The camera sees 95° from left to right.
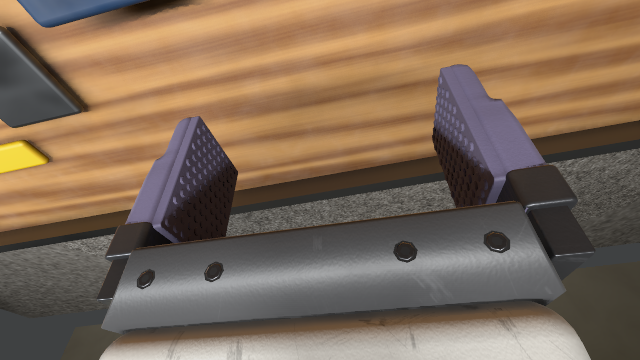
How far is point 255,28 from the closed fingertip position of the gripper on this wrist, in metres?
0.291

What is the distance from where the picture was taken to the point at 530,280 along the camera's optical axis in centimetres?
5.4

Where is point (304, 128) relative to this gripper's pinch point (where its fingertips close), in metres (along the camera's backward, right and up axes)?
(-0.346, -0.026, 0.060)

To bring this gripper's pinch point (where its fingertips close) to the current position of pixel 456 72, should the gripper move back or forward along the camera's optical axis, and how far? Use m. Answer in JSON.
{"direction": "back", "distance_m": 0.027}

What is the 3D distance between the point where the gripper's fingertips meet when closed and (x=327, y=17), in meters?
0.281

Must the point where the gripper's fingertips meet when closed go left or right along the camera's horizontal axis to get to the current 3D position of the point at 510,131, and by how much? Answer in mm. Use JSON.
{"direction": "right", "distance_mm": 52}

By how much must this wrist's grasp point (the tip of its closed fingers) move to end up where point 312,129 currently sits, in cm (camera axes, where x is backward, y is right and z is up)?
(-34.8, -1.3, 5.9)

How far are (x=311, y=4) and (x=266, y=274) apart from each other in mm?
355

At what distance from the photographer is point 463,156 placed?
9.6 centimetres

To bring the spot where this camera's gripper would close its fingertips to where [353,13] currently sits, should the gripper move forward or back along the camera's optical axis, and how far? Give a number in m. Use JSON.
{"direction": "forward", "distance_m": 0.221}

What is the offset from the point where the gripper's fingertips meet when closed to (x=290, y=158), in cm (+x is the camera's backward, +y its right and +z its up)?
(-39.5, -5.3, 1.5)

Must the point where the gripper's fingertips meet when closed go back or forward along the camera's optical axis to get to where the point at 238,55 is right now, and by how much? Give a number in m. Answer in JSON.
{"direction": "forward", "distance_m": 0.254}

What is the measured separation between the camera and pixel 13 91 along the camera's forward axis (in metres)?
0.387

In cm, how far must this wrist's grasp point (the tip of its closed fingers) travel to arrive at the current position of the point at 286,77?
30.7

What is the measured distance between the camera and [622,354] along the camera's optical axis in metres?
2.550

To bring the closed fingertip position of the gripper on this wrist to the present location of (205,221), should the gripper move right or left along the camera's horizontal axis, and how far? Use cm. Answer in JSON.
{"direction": "left", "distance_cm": 4.5}

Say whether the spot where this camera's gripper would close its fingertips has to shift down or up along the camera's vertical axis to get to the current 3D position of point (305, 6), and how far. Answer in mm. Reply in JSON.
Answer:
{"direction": "up", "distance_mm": 178}

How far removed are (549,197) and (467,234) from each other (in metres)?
0.024

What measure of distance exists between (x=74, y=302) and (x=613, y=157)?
4933 millimetres

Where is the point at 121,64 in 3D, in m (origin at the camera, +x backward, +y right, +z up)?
(-0.386, -0.258, 0.150)
